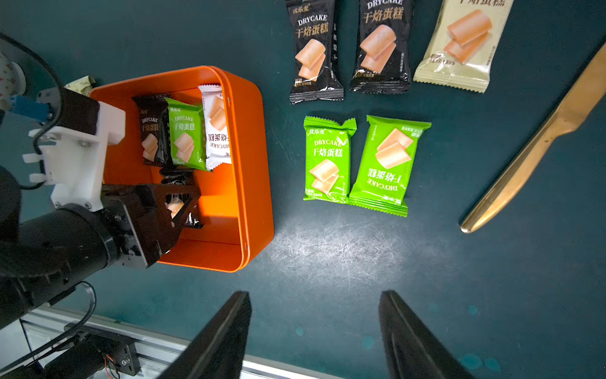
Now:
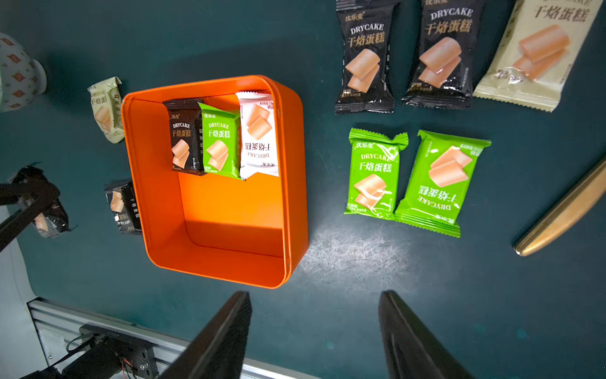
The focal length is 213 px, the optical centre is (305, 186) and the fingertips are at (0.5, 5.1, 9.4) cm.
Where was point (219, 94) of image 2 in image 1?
[184, 89]
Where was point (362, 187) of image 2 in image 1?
[317, 172]
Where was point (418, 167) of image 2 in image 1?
[367, 151]
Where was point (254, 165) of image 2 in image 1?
[218, 156]
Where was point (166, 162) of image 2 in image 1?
[137, 156]
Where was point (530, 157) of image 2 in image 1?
[468, 137]
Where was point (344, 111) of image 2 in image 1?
[299, 100]
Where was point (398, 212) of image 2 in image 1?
[351, 195]
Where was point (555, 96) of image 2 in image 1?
[485, 77]
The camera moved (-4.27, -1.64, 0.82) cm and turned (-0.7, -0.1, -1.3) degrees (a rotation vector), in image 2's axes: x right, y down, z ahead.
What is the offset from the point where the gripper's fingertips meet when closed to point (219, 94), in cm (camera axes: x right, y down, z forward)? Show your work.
Match in image 1: (184, 89)
Lens distortion: small
Corrected for the turn = (184, 89) rotated by (0.7, 0.1, 1.3) degrees = (186, 83)
Parallax in x = 186 - 219 = -33 px
Pixels from centre = 186 - 305 = -119 px
Depth = (focal length * move right - pixels from centre * move ahead) / parallax = (213 * (-4.27) - (-119) * 0.82) / (-33) = (-909.51 - (-97.58)) / (-33) = -811.93 / (-33) = 24.6 cm
Right of the camera: about -10.0 cm
Down from the camera: about -10.0 cm
Offset = (right, down, depth) - fingertips = (-10.0, -10.0, 24.6) - (0.5, 5.1, 9.4) = (-10.5, -15.1, 15.2) cm
Between the fingers? no
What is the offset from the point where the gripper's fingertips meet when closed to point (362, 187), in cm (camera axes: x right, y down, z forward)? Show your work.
Match in image 1: (317, 172)
Lens distortion: small
Corrected for the turn = (317, 172) rotated by (0.7, 0.1, 1.3) degrees = (318, 170)
Parallax in x = 318 - 362 = -44 px
Pixels from centre = 318 - 305 = 13 px
Depth = (focal length * move right - pixels from centre * move ahead) / parallax = (213 * (-4.27) - 13 * 0.82) / (-44) = (-909.51 - 10.66) / (-44) = -920.17 / (-44) = 20.9 cm
Right of the camera = (x - centre x) * depth / focal length = (362 - 305) * 20.9 / 213 = 5.6 cm
Down from the camera = (y - centre y) * depth / focal length = (187 - 186) * 20.9 / 213 = 0.1 cm
Offset = (right, down, depth) - fingertips = (5.6, 0.1, 20.9) - (0.5, 5.1, 9.4) = (5.1, -5.0, 11.5) cm
Between the fingers? no
